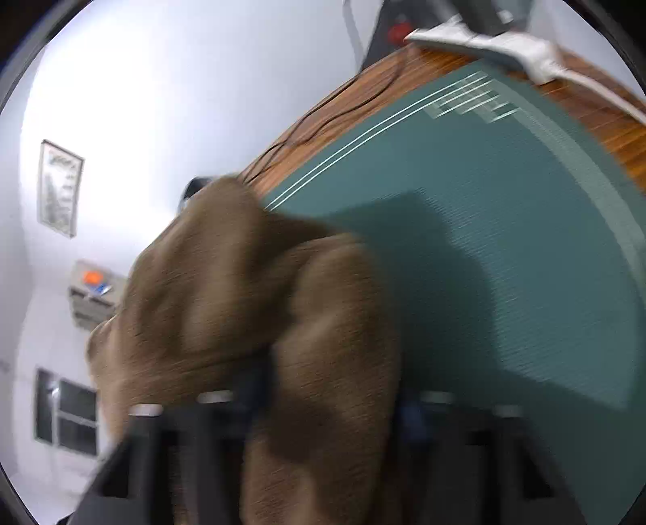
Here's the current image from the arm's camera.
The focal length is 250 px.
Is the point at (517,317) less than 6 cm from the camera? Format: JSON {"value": false}
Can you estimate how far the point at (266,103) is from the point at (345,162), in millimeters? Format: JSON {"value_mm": 1520}
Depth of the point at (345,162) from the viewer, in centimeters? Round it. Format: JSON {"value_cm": 26}
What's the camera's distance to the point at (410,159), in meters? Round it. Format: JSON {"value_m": 0.20}
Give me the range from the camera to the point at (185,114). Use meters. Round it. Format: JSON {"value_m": 1.20}
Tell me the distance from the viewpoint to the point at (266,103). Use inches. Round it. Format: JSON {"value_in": 51}
